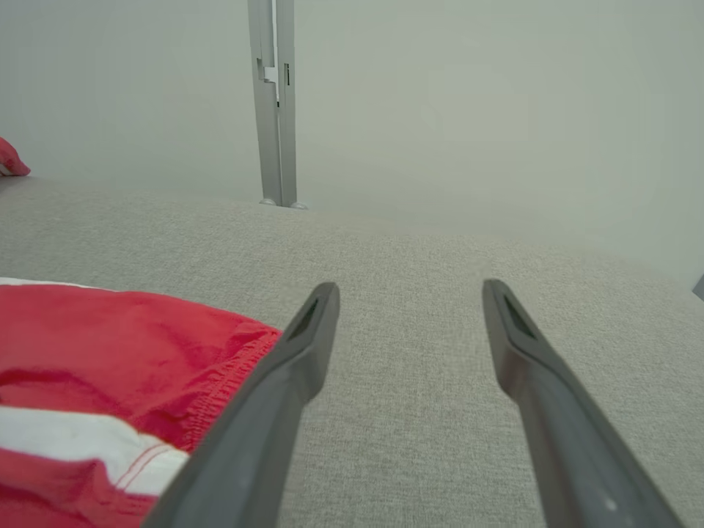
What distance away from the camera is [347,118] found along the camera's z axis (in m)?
0.69

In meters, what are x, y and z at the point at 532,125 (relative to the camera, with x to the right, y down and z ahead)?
(0.336, -0.258, 0.633)

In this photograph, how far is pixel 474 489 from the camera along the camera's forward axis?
182 millimetres

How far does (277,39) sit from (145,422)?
0.66 metres

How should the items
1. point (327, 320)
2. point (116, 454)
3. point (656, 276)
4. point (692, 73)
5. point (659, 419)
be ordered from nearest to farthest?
point (327, 320), point (116, 454), point (659, 419), point (656, 276), point (692, 73)

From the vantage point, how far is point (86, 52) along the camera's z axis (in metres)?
0.71

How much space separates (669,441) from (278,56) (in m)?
0.74

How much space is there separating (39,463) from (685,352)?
440 mm

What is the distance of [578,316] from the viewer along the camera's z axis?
305mm

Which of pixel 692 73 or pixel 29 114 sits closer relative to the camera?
pixel 692 73

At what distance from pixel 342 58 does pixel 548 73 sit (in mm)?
363

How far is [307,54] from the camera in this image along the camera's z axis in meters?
0.64

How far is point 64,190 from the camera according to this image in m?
0.47

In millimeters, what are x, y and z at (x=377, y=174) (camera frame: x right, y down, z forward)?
(53, -182, 731)

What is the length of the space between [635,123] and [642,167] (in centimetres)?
9.1

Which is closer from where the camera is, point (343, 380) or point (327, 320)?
point (327, 320)

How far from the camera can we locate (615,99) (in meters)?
0.58

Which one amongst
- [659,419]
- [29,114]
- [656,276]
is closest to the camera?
[659,419]

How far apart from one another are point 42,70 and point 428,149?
76.2 cm

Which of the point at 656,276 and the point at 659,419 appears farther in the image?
the point at 656,276

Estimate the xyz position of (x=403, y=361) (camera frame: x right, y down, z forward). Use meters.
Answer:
(0.036, 0.068, 0.249)

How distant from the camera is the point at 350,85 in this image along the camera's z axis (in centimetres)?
65.5

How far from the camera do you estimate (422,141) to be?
68.2cm
